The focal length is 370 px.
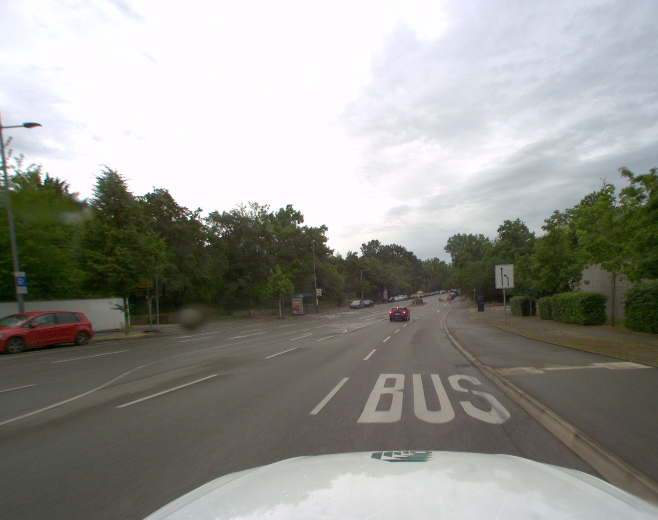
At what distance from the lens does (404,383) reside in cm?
750

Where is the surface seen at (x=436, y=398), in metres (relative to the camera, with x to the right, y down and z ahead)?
(1.87, 2.38, 6.07)

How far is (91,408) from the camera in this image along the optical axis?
21.5 feet

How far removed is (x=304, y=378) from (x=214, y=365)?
379 cm

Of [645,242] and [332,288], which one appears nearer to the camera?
[645,242]

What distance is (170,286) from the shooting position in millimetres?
39139

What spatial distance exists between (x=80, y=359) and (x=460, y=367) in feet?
42.4

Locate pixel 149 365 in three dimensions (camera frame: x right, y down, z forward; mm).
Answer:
(-5104, 3102, 11681)

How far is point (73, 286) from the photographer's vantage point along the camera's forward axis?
73.2 ft

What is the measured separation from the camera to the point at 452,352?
12.6 meters

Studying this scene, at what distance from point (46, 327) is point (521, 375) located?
18.4 meters

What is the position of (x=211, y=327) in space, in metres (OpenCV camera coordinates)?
(-9.26, 5.51, 31.97)

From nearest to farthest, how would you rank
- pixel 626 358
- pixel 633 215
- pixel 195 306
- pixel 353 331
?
pixel 626 358 → pixel 633 215 → pixel 353 331 → pixel 195 306

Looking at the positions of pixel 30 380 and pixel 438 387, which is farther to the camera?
pixel 30 380

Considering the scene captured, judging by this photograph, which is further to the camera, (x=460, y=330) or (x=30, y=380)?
(x=460, y=330)

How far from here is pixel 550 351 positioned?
10.3 meters

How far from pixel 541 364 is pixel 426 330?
16499 mm

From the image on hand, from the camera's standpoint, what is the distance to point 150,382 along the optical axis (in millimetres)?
8874

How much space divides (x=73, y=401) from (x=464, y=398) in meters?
6.85

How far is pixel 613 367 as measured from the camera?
665cm

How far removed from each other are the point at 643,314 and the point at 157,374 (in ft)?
53.4

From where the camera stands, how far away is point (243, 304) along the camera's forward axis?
163 ft

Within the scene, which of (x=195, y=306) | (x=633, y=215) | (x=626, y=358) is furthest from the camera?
(x=195, y=306)
